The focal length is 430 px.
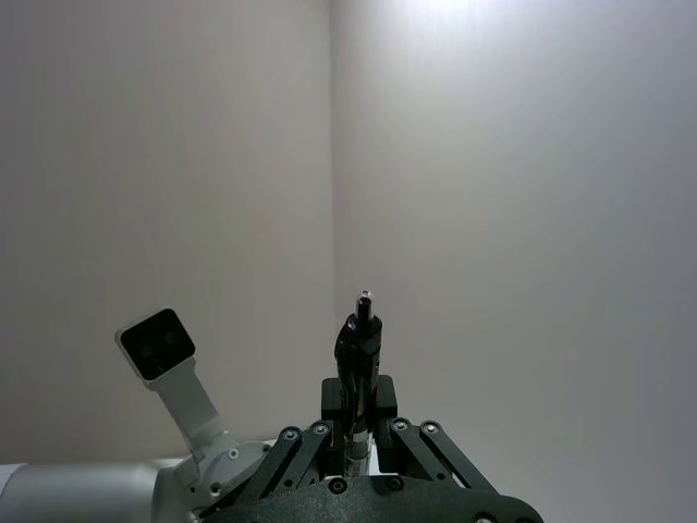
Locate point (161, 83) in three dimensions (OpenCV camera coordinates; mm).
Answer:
(-280, -273, 651)

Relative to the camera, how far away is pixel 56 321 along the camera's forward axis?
60.7cm

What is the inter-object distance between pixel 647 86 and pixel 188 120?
24.20 inches

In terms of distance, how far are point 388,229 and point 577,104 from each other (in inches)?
14.91

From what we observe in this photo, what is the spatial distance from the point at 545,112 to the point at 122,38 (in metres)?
0.59

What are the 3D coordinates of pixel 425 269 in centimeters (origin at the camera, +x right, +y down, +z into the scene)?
(13.7, 1.3, 73.3)

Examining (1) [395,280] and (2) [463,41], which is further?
(1) [395,280]

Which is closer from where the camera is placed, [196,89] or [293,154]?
[196,89]

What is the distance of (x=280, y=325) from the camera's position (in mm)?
846

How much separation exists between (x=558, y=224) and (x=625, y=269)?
0.10 m

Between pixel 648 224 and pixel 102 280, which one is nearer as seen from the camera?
pixel 648 224

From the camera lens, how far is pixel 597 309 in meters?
0.50

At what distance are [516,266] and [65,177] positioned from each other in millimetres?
636

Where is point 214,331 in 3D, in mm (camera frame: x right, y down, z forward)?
(-232, 124, 759)

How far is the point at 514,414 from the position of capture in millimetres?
599

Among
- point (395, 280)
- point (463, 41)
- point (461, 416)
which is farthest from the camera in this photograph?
point (395, 280)

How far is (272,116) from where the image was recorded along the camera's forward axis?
77.2 cm

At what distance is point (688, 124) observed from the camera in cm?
41.4

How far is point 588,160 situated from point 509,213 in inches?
4.79

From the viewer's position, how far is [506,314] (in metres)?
0.60

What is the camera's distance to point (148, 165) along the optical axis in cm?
65.7

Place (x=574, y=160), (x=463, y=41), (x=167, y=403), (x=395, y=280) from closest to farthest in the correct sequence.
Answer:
(x=167, y=403) → (x=574, y=160) → (x=463, y=41) → (x=395, y=280)

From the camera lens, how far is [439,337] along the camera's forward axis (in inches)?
28.19
